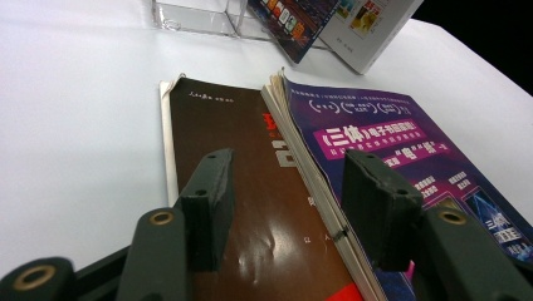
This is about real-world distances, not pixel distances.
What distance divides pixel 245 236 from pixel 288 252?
0.024 metres

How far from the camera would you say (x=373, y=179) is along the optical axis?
8.2cm

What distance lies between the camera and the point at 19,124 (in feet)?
0.468

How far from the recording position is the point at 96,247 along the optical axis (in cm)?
11.8

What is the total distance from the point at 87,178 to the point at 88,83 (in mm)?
76

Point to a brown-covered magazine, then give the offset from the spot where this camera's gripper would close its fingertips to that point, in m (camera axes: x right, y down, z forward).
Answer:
[245,207], offset (-0.020, 0.023, 0.035)

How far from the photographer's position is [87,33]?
0.686 ft

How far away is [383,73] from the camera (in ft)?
1.114

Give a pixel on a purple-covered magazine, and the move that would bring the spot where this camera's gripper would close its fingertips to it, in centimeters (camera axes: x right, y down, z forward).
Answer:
(403, 150), offset (10.2, -0.7, 10.7)

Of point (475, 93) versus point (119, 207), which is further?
point (475, 93)

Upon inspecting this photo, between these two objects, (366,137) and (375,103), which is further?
(375,103)

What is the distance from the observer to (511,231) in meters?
0.201

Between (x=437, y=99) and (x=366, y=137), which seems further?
(x=437, y=99)

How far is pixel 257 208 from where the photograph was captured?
0.151 metres

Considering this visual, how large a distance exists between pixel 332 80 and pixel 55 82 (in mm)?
232

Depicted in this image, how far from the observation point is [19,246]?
109mm

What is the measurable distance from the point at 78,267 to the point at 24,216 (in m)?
0.034

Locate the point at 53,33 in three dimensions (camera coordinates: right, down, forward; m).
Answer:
(-0.154, -0.086, 0.197)

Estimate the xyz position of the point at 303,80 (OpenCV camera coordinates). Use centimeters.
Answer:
(3.7, -6.8, 26.4)
